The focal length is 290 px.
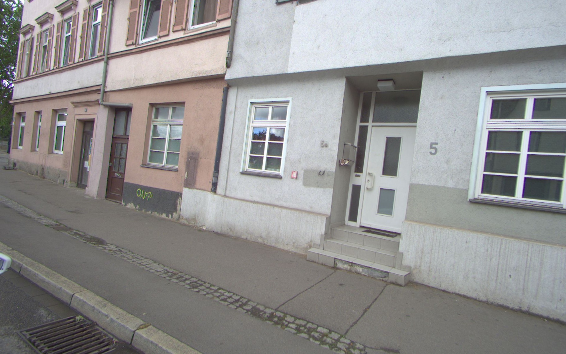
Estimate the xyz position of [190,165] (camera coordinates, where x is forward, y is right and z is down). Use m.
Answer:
(7.64, -2.45, -0.48)

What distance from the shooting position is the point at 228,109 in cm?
714

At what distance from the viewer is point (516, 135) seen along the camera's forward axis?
14.0ft

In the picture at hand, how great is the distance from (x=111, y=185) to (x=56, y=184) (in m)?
3.54

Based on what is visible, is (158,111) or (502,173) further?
(158,111)

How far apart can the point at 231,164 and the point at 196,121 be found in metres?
1.63

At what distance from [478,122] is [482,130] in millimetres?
135

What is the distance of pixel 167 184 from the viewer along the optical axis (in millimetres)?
8070

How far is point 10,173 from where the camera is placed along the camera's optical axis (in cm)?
1304

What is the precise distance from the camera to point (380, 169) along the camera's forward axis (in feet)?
20.0

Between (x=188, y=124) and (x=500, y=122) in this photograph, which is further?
(x=188, y=124)

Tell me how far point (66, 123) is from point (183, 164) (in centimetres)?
727

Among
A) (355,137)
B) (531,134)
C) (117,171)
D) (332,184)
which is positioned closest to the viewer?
(531,134)

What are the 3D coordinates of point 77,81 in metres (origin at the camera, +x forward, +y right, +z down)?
(11.23, -7.99, -3.84)

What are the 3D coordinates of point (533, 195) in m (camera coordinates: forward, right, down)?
(4.12, 3.53, 0.14)

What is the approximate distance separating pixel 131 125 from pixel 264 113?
15.4 ft

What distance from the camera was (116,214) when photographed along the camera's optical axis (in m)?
7.92

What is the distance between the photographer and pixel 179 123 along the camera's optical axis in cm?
818

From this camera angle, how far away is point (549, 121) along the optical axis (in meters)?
4.11

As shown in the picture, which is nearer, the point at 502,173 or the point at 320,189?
the point at 502,173

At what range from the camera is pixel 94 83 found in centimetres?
1036

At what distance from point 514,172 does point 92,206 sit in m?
9.93

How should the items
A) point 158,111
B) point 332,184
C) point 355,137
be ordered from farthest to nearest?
1. point 158,111
2. point 355,137
3. point 332,184
